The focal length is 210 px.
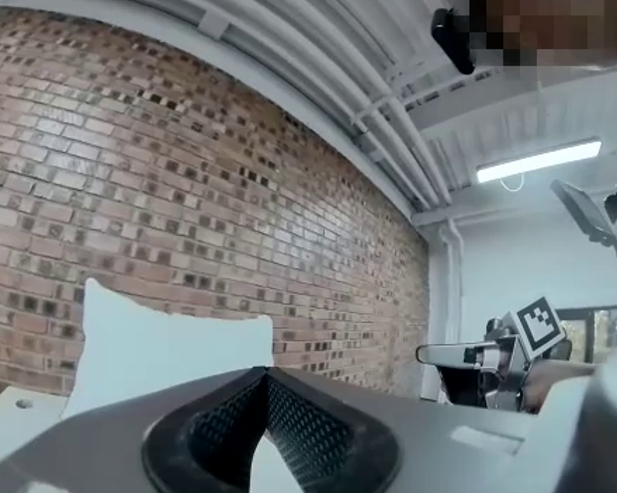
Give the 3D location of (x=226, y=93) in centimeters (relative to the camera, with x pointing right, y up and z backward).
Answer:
(-38.7, 82.5, -95.0)

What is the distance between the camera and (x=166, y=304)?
605 mm

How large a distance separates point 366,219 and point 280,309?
1111 mm

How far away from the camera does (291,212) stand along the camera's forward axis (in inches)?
44.46

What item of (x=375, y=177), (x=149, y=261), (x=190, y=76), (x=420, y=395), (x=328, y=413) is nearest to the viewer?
(x=328, y=413)

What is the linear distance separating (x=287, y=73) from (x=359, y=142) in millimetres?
909

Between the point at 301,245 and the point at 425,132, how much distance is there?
1.619 meters

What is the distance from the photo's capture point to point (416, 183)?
2.231 metres

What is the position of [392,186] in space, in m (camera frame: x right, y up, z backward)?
(0.954, 0.679, -2.381)

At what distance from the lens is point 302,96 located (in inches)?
56.19

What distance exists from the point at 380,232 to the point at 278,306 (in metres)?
1.296

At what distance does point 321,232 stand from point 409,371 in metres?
2.140

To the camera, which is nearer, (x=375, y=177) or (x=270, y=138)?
(x=270, y=138)

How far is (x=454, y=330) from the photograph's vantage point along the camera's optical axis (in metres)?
2.467

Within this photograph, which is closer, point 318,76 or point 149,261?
point 149,261

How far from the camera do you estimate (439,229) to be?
106.69 inches

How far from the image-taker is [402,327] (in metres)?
2.106

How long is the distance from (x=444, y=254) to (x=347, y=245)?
242.1cm

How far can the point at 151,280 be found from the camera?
1.902 ft

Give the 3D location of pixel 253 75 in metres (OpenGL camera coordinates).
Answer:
(-0.283, 1.072, -1.111)

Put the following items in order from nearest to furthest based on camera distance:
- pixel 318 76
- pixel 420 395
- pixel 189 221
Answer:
pixel 189 221, pixel 318 76, pixel 420 395

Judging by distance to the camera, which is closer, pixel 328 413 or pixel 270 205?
pixel 328 413

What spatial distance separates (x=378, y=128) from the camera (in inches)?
63.03
